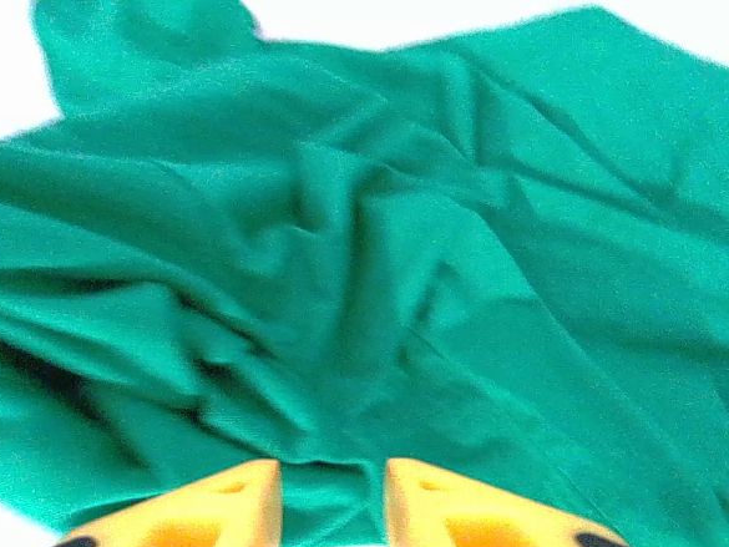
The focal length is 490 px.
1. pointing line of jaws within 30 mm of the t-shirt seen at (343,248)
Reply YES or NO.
YES
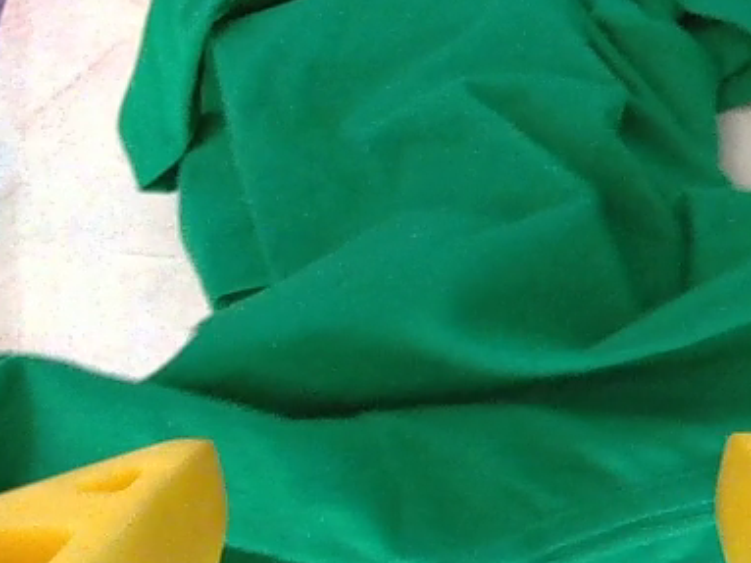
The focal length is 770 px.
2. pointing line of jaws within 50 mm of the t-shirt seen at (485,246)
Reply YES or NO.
YES
